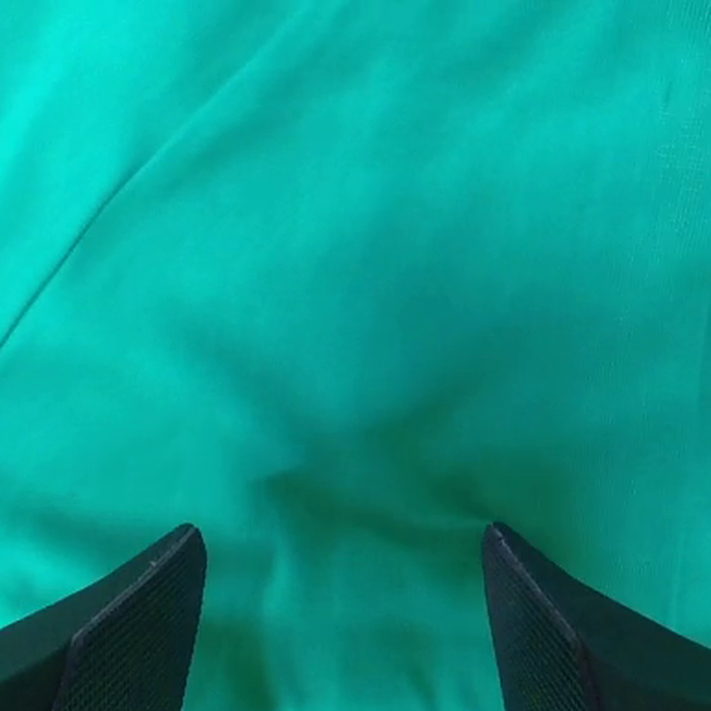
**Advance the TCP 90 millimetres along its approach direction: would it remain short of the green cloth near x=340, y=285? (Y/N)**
N

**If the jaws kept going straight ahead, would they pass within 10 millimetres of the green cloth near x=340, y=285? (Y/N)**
N

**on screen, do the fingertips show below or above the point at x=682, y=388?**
below

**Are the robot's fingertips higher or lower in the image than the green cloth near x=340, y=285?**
lower

